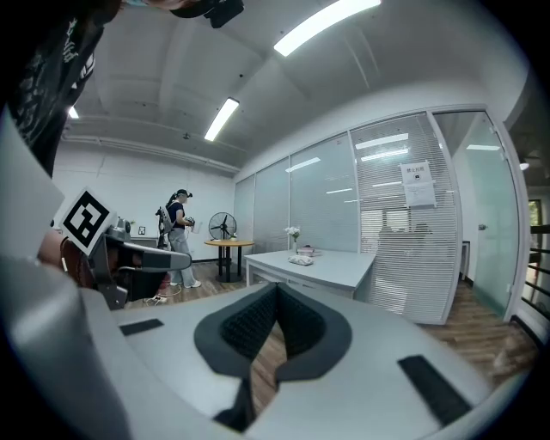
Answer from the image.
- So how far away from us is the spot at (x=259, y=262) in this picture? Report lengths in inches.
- I'd say 42.2 in.
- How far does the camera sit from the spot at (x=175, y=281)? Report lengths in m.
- Roughly 1.809 m from the viewpoint.
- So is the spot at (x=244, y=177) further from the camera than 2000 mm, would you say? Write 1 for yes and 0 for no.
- 1
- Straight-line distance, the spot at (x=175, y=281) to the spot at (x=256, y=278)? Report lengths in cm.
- Roughly 152.2 cm.
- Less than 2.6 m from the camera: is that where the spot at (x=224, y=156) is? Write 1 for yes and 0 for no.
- 0
